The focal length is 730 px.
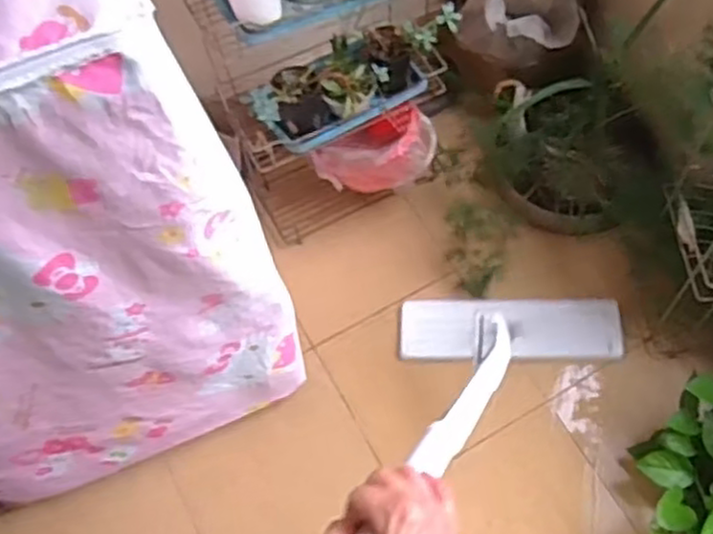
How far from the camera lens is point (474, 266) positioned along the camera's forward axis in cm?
127.9

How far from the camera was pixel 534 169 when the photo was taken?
1333mm

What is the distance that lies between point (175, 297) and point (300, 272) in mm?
508

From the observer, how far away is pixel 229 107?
1.170 meters

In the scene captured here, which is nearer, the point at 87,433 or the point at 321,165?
the point at 87,433

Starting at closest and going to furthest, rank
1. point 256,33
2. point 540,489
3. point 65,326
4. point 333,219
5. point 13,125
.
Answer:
point 13,125 < point 65,326 < point 256,33 < point 540,489 < point 333,219

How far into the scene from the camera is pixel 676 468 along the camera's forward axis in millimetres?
1044

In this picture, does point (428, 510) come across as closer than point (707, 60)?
Yes

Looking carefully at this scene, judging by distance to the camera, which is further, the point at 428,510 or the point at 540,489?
the point at 540,489

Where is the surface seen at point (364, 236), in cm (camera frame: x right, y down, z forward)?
(2.3, -5.6, 140.7)

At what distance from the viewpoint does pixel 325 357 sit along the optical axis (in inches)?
50.57

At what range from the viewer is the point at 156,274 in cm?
84.7

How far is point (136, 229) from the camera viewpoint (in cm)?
77.0

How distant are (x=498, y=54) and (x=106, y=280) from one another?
0.883 meters

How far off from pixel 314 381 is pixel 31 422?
44.8 centimetres

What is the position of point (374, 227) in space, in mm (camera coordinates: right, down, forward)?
(42, -74, 1407)

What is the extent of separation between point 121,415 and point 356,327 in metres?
0.424

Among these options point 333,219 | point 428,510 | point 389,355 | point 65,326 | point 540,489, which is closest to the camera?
point 428,510

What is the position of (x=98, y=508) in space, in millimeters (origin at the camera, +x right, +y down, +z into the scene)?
(-379, 365, 1155)

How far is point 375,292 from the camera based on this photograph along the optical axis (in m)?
1.405

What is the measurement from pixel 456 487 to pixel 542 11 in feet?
2.853

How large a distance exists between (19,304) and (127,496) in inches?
19.61

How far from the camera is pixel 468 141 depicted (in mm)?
1318
